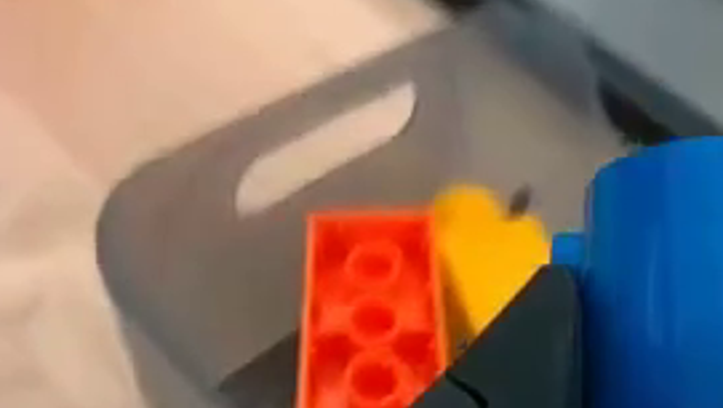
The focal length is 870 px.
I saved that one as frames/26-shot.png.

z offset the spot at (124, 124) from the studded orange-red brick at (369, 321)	9.8 centimeters.
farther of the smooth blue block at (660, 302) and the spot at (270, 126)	The spot at (270, 126).
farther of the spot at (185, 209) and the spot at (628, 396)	The spot at (185, 209).
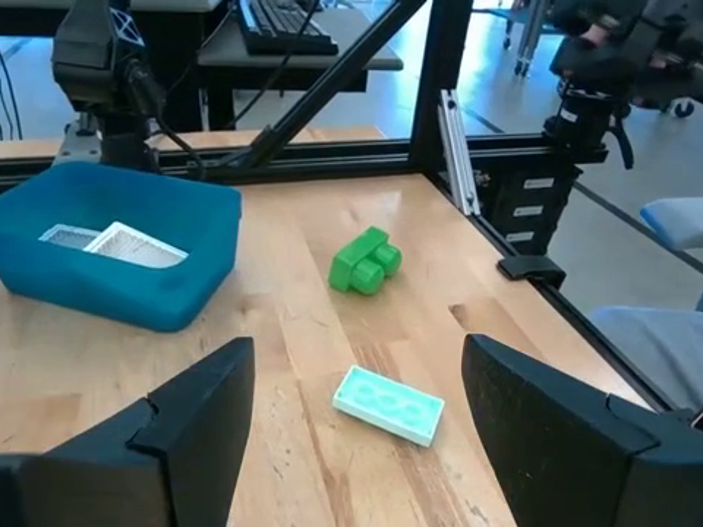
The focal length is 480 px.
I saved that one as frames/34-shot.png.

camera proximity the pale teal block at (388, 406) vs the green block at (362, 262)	The pale teal block.
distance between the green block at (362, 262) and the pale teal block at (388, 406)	13.5 centimeters.
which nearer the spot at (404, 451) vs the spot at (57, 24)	The spot at (404, 451).
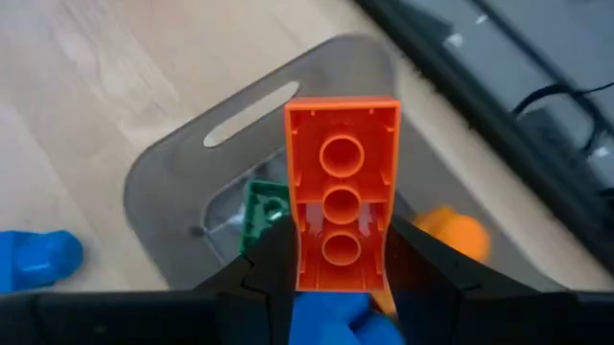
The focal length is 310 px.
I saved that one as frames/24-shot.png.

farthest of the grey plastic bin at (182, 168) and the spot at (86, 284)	The spot at (86, 284).
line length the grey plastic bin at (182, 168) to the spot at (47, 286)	12.1 centimeters.
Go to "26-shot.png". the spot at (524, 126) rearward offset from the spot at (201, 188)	5.4 centimeters.
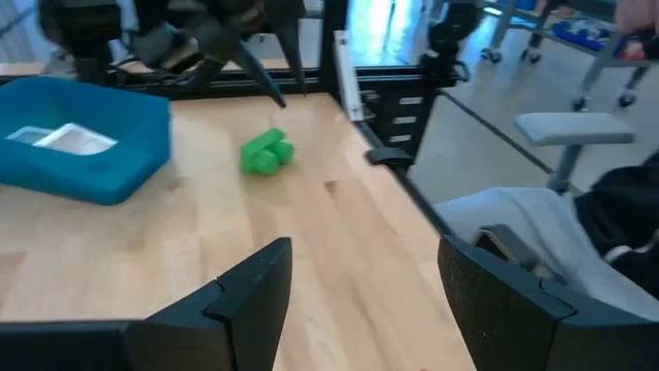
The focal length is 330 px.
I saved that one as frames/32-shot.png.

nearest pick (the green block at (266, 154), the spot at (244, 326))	The spot at (244, 326).
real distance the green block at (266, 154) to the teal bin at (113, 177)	15.2 centimeters.
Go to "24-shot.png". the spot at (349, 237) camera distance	10.7 centimeters.
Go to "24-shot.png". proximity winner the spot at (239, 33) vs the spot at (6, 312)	The spot at (6, 312).
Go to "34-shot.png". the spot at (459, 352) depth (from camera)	36.0 centimeters.
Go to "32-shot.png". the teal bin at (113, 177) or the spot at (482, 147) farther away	The spot at (482, 147).
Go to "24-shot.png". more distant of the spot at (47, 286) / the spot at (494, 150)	The spot at (494, 150).
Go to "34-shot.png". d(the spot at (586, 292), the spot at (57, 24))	183.0 centimeters.
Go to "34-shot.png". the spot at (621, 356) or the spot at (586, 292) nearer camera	The spot at (621, 356).
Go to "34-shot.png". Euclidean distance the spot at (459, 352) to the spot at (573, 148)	45.5 centimeters.
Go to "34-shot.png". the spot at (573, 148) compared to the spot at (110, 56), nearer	The spot at (110, 56).
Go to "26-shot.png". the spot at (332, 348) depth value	20.0 centimeters.
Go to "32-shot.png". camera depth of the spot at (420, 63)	68.8 centimeters.
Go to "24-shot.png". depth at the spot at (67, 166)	20.2 centimeters.
